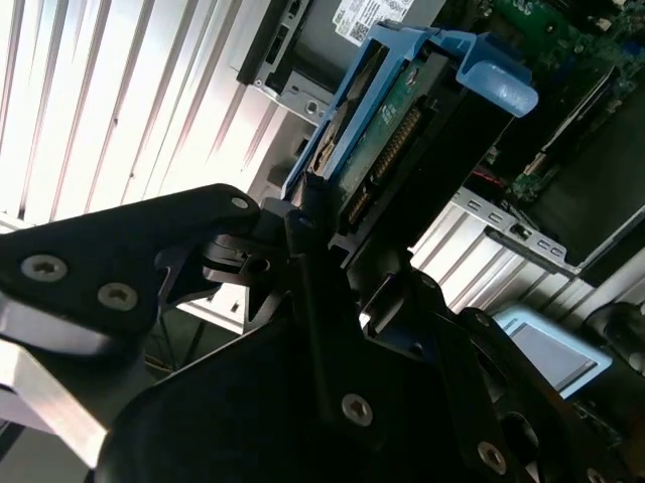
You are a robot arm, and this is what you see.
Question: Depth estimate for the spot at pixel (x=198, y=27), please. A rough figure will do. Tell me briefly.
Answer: 423 millimeters or so.

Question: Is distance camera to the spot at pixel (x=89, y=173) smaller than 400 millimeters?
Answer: No

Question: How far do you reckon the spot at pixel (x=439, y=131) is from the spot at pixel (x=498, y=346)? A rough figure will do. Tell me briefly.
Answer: Somewhere around 62 millimeters.

